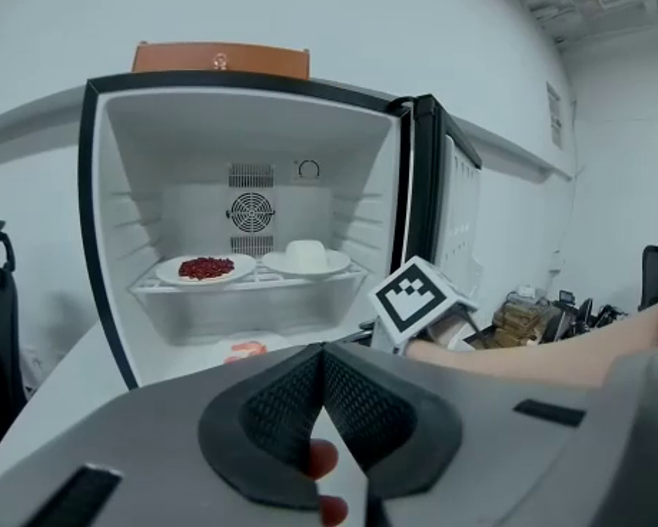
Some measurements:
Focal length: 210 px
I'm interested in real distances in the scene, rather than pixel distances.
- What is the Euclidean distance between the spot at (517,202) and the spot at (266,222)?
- ~184.9 centimetres
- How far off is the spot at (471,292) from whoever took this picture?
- I'd estimate 52.7 centimetres.
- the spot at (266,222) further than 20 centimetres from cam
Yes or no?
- yes
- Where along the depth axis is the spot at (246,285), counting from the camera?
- Roughly 28.5 centimetres from the viewpoint.
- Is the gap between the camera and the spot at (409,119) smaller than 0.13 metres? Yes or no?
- no
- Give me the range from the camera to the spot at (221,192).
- Approximately 38.1 centimetres.
